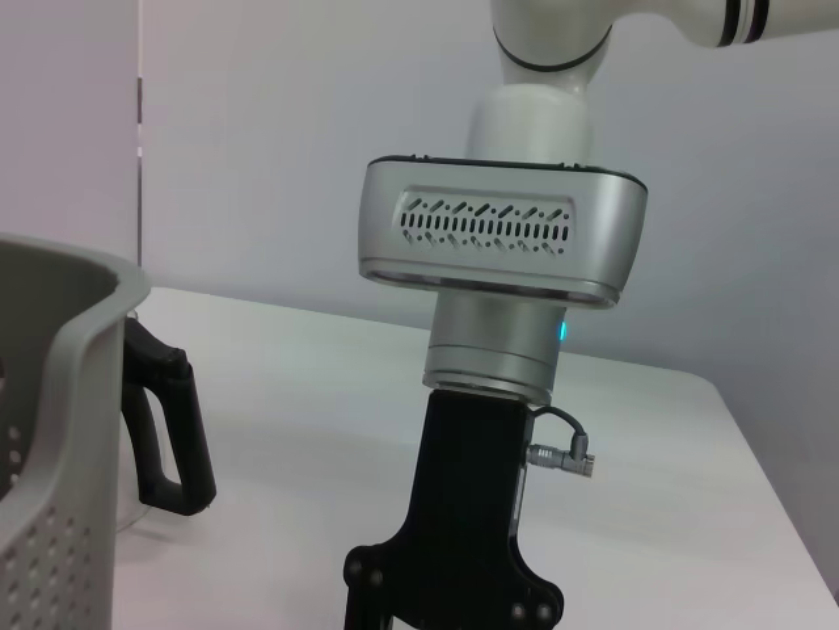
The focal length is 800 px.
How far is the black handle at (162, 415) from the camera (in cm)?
43.6
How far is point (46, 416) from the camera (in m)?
0.211
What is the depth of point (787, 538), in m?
0.526
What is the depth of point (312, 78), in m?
0.764
